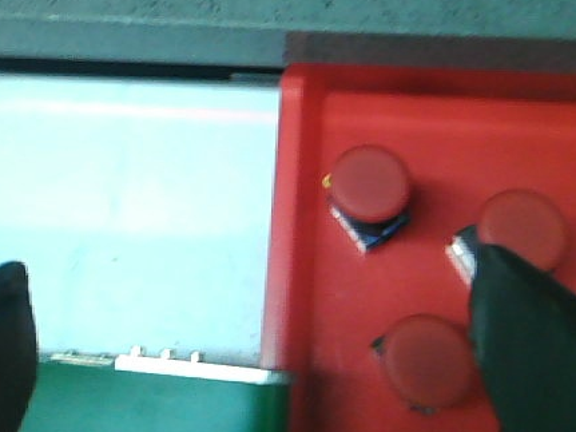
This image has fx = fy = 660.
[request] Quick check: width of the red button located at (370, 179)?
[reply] 1.4 inches
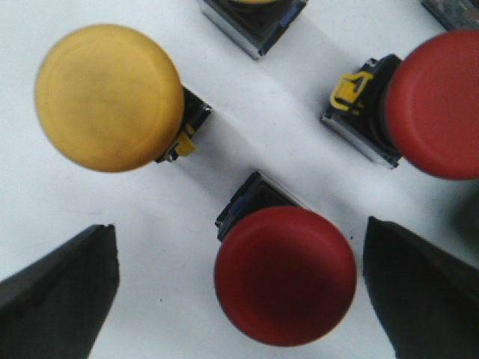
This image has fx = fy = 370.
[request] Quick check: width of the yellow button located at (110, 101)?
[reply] 1.5 inches
